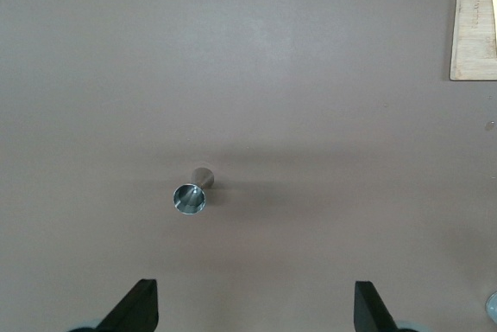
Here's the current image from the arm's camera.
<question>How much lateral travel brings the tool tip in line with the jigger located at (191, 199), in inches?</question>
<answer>Left: 5.0 inches</answer>
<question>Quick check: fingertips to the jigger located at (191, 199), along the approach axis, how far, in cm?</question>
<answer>About 35.4 centimeters</answer>
